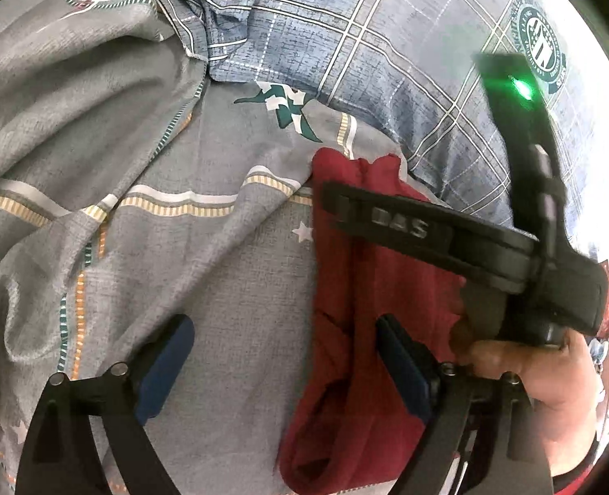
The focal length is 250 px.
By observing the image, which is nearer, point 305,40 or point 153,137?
point 153,137

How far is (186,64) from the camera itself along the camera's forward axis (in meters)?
0.158

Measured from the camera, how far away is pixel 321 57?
201mm

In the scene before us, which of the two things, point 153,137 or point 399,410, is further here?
point 153,137

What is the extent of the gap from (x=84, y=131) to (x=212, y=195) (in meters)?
0.093

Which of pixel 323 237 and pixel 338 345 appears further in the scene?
pixel 323 237

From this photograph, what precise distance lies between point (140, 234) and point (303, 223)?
101mm

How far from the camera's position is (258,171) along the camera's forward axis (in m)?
0.137

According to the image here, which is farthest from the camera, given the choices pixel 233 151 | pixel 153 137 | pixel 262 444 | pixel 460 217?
pixel 233 151

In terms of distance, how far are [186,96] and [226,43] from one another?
7.8 cm

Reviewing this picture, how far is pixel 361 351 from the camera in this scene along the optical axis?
11.2 cm

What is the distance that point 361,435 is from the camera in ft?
0.303

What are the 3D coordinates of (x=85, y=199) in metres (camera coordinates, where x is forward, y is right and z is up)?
(0.097, -0.119, 0.027)

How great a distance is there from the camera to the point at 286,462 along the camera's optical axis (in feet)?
0.307

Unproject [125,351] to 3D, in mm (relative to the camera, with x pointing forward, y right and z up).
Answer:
(77, -72, -42)

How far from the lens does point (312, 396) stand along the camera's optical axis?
107 millimetres

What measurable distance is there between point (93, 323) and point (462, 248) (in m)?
0.152

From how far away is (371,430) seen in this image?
9.6 centimetres

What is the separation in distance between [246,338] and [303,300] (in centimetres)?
4.0

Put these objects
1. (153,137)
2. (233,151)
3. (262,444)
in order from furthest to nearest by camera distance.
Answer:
1. (233,151)
2. (153,137)
3. (262,444)

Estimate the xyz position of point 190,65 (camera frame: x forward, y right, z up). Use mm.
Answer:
(163, -97, 162)

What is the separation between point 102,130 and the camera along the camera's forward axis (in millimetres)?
101

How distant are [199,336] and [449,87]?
33.1 centimetres
